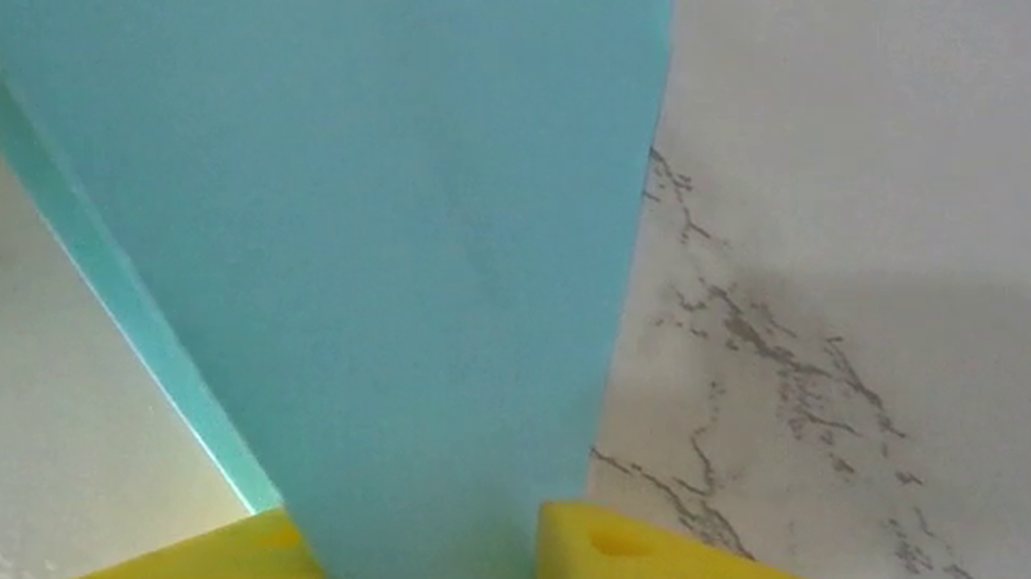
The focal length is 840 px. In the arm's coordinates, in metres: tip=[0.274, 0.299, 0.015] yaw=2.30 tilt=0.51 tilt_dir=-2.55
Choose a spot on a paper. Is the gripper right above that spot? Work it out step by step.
Paper: at (364, 80)
Going straight down, the gripper lands at: (452, 541)
Error right in the image ≈ -0.010 m
Error up in the image ≈ 0.050 m
Image right, in the arm's axes = (cos(yaw), sin(yaw)) = (cos(2.30), sin(2.30)) = (-0.666, 0.746)
Image up, in the arm's axes = (-sin(yaw), cos(yaw)) = (-0.746, -0.666)
Move = error right * image right + error up * image up = -0.010 * (-0.666, 0.746) + 0.050 * (-0.746, -0.666) = (-0.031, -0.041) m
Goal = tip + move = (0.274, 0.299) + (-0.031, -0.041) = (0.243, 0.258) m
Length of the move = sqrt((-0.031)^2 + (-0.041)^2) = 0.051 m
Lined up (within 0.02 m)? 0.051 >= 0.02, so no
